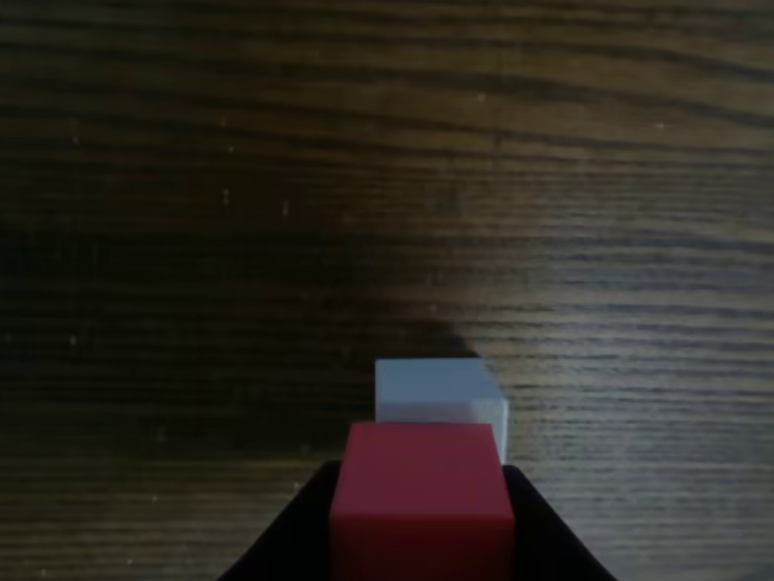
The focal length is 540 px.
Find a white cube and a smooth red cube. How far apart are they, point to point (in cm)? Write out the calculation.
White cube: pixel (440, 396), depth ~ 11.0 cm
Smooth red cube: pixel (420, 527), depth ~ 7.8 cm
Difference across the image ~ 1.4 cm
Depth difference = 11.0 - 7.8 = 3.2 cm
Straight-line distance = sqrt(difference across the image**2 + depth difference**2) = sqrt(1.4**2 + 3.2**2) = 3.5 cm
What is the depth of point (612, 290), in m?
0.130
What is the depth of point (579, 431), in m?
0.136
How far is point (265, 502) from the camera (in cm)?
13.3
